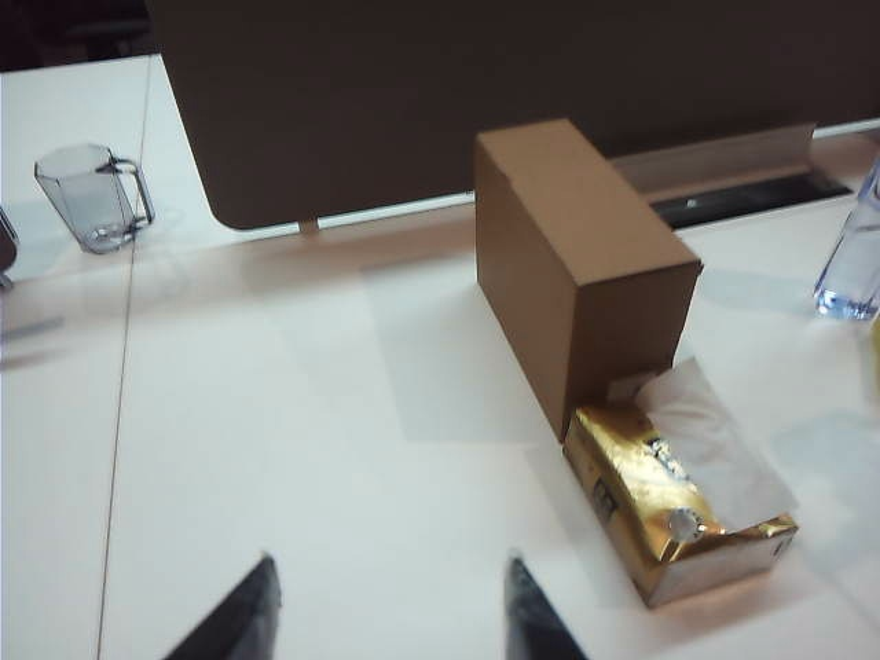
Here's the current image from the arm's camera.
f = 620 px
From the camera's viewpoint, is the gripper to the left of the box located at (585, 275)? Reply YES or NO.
YES.

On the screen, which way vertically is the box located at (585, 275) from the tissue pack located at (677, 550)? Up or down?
up

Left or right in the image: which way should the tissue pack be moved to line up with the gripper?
left

